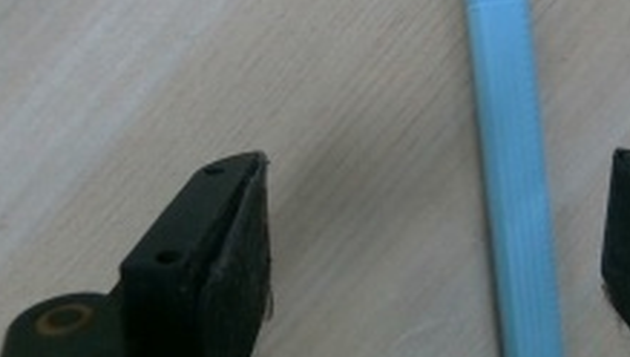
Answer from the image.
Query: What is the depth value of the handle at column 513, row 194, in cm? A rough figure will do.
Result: 13
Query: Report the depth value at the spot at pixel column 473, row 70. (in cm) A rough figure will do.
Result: 13
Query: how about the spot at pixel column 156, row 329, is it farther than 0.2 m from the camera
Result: no
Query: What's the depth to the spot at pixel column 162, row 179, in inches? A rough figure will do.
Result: 5
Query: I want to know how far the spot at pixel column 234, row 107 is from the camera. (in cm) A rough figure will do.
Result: 13
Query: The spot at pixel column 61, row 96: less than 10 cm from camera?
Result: no
